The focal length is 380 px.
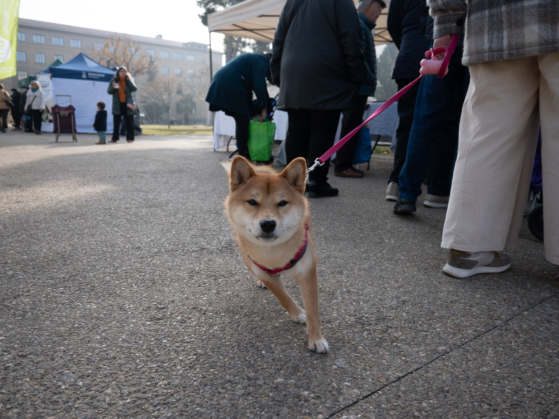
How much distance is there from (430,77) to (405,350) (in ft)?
8.56

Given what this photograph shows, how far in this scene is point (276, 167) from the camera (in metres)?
7.13

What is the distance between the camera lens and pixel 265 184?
1.94 metres

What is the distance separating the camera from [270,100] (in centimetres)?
755

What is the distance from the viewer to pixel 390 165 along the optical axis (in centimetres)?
779

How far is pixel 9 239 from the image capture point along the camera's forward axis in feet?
9.27

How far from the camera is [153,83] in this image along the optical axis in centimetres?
5671

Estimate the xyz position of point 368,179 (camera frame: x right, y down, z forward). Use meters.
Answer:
(1.38, -0.46, 5.91)

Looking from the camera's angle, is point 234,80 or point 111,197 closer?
point 111,197

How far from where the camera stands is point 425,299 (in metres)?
2.09

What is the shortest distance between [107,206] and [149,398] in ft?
9.77

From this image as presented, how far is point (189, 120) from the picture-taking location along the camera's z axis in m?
73.9

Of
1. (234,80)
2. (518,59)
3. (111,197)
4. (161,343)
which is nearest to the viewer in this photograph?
(161,343)

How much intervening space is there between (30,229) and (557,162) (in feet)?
12.1

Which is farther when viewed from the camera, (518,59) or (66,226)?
(66,226)

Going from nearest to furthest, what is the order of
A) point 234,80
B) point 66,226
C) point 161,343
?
point 161,343 < point 66,226 < point 234,80

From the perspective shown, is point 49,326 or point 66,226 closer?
point 49,326

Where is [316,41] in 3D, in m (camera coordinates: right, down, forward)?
(0.41, -1.85, 4.22)

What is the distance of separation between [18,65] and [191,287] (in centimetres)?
8034

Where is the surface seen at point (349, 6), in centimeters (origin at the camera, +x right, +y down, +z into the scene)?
(75, -217, 410)

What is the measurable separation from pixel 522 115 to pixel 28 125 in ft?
65.6

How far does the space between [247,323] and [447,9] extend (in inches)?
85.6

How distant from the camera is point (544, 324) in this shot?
1812 mm
